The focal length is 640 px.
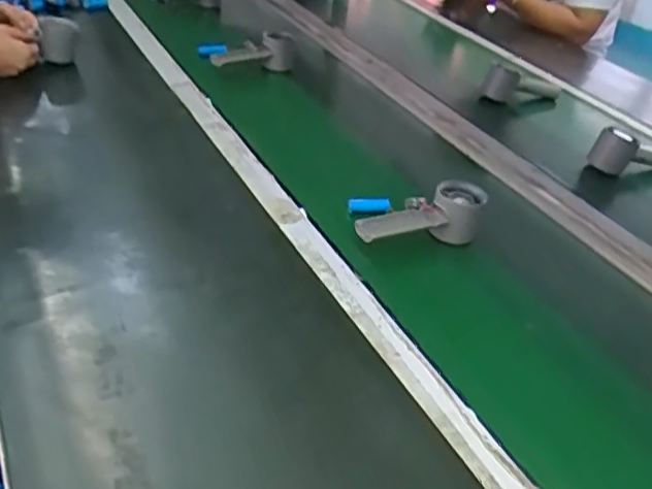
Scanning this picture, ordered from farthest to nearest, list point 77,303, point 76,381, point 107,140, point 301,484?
point 107,140 > point 77,303 > point 76,381 > point 301,484

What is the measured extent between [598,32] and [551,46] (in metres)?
0.150

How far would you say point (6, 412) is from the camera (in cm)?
46.9

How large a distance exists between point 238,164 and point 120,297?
0.283 meters

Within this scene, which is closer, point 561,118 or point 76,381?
point 76,381

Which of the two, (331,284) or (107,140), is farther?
(107,140)

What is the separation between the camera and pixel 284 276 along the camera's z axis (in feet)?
2.040

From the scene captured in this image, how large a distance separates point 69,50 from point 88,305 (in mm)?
470

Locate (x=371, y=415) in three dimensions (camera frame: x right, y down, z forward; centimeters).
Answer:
(3.5, 13.0, 48.9)

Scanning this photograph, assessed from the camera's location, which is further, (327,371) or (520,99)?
(520,99)

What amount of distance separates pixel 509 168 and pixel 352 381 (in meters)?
0.495

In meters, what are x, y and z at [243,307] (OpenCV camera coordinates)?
(-0.078, 0.060, 0.608)

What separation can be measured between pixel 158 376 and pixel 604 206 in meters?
0.732

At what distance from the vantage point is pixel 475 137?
0.945 m

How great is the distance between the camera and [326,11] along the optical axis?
1.721 metres

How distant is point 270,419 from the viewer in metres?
0.483

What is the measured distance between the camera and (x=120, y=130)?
2.760 ft

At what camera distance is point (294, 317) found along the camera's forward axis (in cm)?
57.0

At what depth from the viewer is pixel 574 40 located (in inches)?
59.49

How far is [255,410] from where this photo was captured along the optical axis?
48.9 cm

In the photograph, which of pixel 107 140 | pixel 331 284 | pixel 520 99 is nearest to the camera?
pixel 331 284

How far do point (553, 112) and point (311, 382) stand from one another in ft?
2.836

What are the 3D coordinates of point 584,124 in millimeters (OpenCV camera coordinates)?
(488, -227, 1214)
